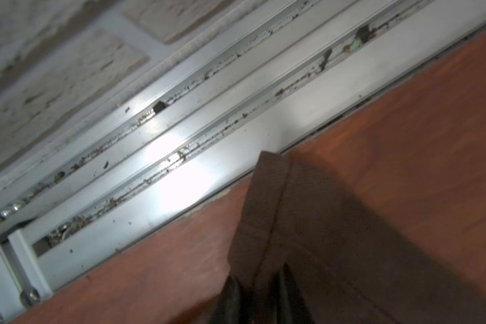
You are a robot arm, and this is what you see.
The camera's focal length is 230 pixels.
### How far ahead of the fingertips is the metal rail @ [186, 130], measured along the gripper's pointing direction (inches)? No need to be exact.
2

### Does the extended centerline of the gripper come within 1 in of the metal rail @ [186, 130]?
no

